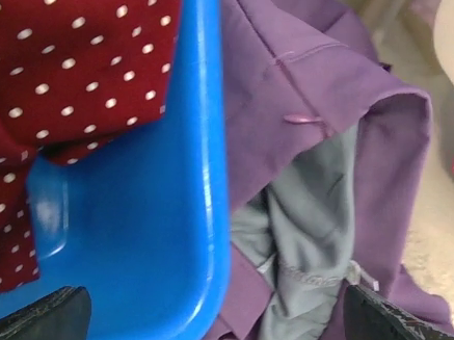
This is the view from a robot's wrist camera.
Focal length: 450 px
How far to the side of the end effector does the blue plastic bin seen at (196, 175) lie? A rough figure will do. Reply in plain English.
Something like 1 cm left.

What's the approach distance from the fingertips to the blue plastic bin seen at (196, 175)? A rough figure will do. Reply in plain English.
6 cm in the pointing direction.

